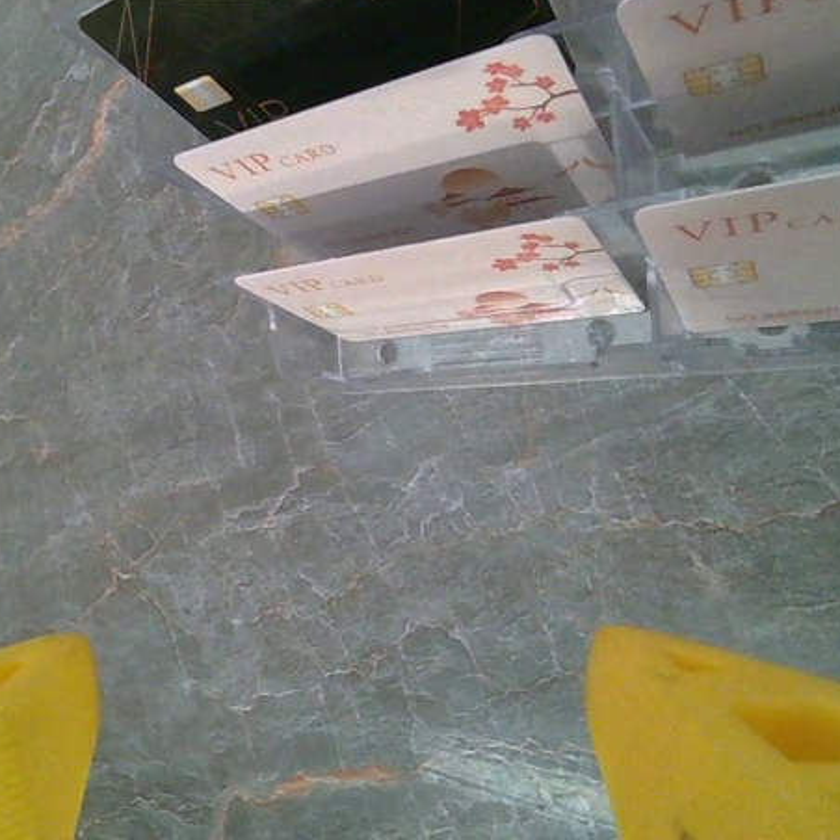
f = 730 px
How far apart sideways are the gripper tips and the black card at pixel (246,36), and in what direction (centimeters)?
Probably 1.8 centimeters left.
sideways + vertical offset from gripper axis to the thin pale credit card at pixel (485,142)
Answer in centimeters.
Shift 2.9 centimeters right and 5.4 centimeters up.
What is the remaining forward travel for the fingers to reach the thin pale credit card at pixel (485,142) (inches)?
3.0 inches.
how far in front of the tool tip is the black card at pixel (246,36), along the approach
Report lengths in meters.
About 0.090 meters.
